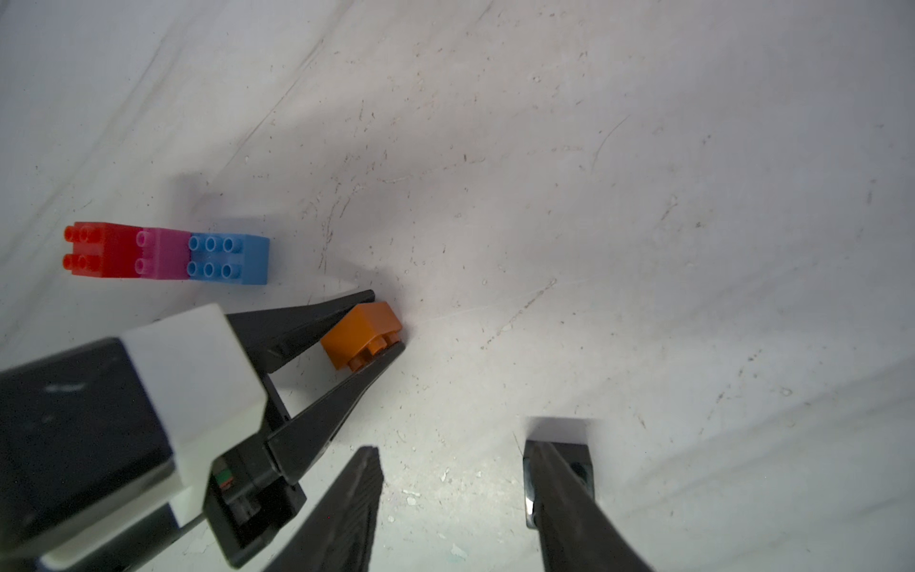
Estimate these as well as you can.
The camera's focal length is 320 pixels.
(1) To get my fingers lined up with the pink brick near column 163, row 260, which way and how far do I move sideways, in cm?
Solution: left: 19.0
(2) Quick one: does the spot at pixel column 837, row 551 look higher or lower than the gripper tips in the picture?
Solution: lower
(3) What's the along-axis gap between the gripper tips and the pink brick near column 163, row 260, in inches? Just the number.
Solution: 5.0
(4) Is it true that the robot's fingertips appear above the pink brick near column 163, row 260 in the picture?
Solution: no
